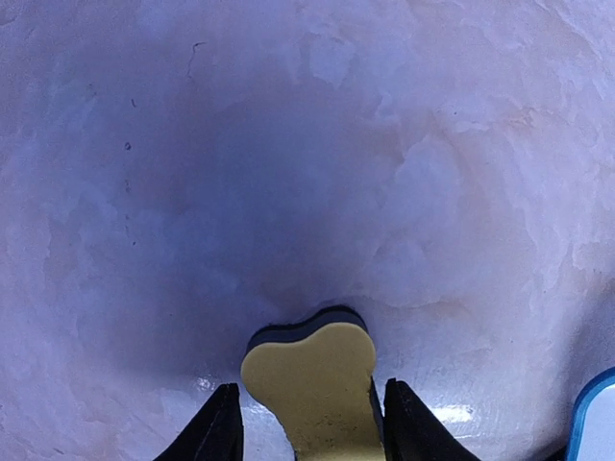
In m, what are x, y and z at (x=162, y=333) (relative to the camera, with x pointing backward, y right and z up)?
(-0.104, -0.049, -0.035)

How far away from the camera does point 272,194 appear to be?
0.102 meters

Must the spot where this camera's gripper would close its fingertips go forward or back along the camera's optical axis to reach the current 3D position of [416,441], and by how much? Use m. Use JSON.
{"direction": "back", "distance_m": 0.031}

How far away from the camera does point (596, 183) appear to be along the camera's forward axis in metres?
0.107

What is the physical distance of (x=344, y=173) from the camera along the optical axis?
10.2 cm

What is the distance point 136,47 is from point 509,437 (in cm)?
21.9

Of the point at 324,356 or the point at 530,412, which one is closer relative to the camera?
the point at 324,356

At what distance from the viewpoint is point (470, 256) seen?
107 millimetres

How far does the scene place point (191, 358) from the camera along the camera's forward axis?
4.14 inches

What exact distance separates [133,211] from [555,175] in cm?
15.3

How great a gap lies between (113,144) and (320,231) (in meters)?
0.075

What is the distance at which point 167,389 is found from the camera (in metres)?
0.106

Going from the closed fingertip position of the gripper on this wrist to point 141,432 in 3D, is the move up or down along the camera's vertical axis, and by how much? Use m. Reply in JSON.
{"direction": "down", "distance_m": 0.029}

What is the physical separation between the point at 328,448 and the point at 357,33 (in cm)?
13.0

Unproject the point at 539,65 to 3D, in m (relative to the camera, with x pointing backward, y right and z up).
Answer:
(-0.102, 0.092, 0.066)

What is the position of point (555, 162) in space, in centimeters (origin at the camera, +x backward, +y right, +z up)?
(-10.5, 9.6, 2.6)

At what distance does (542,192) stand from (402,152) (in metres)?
0.059

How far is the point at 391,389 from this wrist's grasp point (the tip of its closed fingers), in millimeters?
24

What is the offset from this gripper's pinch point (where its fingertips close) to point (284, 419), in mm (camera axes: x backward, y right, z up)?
(8, -8, -2)

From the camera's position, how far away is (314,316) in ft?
0.347

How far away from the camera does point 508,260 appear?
108 millimetres

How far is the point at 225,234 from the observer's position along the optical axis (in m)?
0.102

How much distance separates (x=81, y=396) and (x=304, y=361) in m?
0.098
